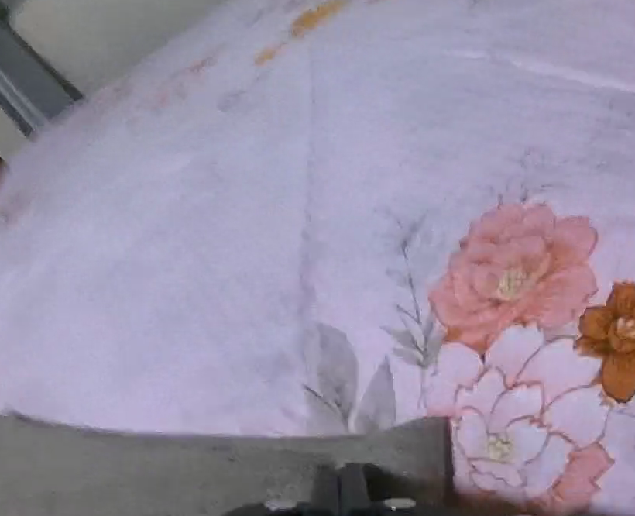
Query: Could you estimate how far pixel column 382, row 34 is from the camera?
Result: 395 millimetres
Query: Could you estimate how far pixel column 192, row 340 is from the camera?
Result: 261 millimetres
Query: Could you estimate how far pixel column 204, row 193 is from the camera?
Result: 377 millimetres
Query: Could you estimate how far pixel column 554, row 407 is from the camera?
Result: 137 millimetres
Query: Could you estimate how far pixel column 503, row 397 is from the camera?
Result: 148 millimetres
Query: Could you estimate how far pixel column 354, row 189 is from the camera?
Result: 268 millimetres
